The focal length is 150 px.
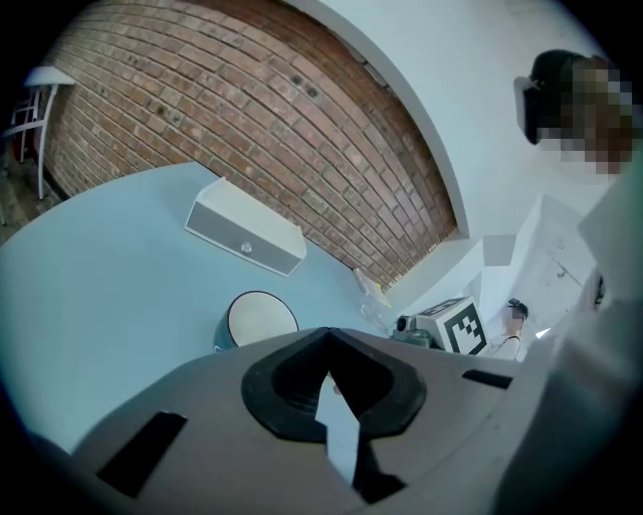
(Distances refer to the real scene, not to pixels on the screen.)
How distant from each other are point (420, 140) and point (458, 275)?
0.813 meters

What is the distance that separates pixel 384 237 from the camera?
2.447 ft

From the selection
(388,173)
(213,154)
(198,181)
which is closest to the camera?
(198,181)

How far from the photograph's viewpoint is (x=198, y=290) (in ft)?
0.591

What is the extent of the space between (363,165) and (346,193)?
0.431ft

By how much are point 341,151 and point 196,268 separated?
1.854 ft

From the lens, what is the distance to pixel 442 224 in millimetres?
775

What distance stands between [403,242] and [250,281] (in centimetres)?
79.0

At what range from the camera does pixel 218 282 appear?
216 millimetres

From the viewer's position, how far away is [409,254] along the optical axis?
85.4 centimetres

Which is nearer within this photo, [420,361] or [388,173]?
[420,361]

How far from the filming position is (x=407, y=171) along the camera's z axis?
569 millimetres

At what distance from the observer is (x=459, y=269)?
0.747 metres

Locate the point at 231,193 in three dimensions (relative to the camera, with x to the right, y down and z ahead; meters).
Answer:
(-0.201, -0.135, 0.284)

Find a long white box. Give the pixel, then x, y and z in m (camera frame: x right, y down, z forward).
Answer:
(245, 235), at (-0.149, -0.038, 0.265)

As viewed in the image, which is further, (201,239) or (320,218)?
(320,218)

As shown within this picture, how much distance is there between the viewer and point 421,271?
0.880 m

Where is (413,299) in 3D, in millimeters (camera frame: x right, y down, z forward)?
(541, 264, 828)
